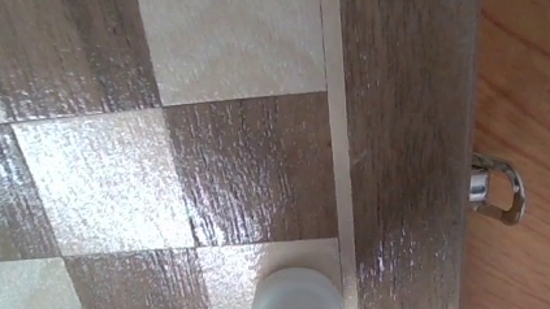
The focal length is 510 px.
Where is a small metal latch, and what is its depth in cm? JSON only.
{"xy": [483, 164], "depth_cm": 10.8}
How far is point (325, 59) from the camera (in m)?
0.086
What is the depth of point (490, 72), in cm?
11.0
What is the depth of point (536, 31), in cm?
10.5
